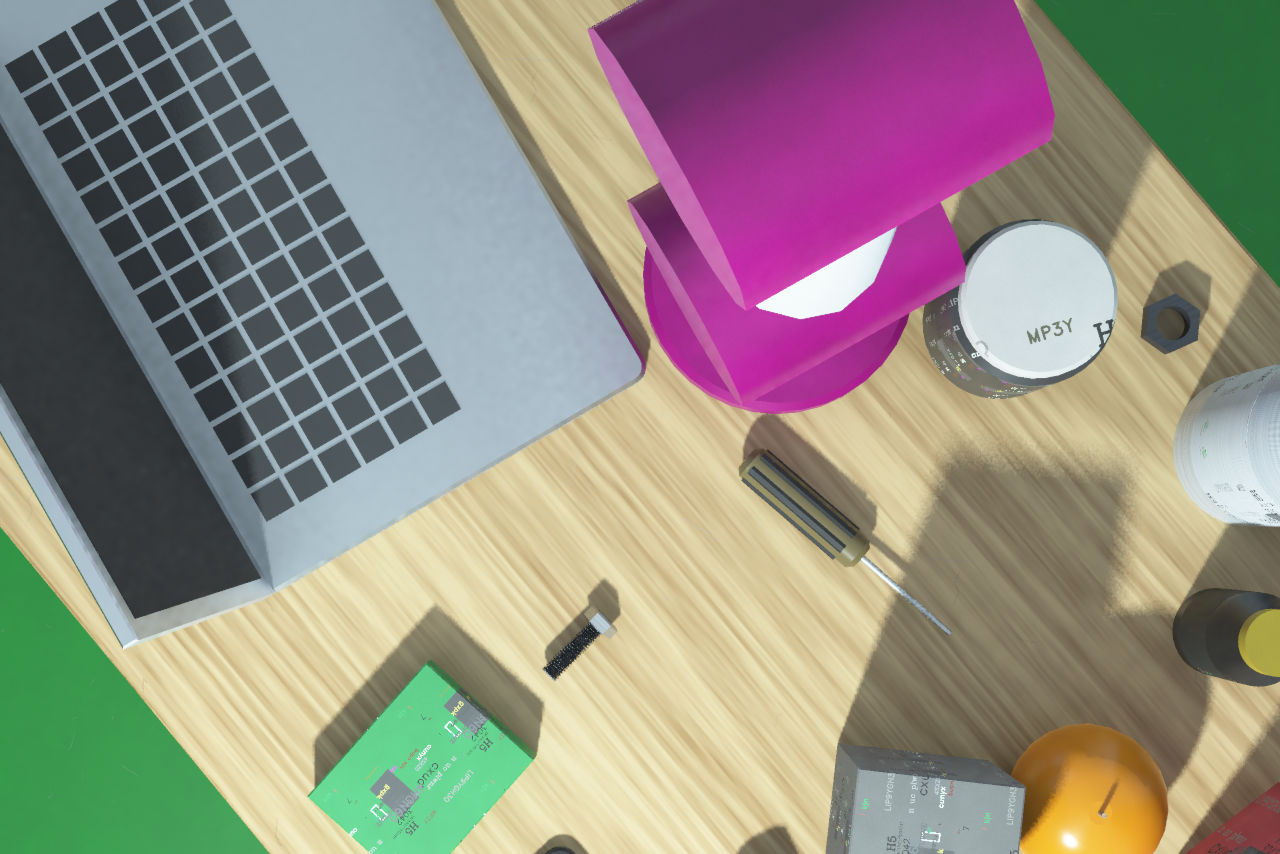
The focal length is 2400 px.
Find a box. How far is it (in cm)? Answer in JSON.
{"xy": [423, 770], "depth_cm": 116.8}
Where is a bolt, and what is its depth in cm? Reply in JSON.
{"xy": [580, 642], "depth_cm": 118.4}
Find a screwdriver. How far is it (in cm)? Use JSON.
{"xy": [815, 517], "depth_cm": 117.9}
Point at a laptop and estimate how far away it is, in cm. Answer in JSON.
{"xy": [269, 289], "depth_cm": 119.2}
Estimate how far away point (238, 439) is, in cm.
118.9
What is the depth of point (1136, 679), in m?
1.194
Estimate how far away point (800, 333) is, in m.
0.998
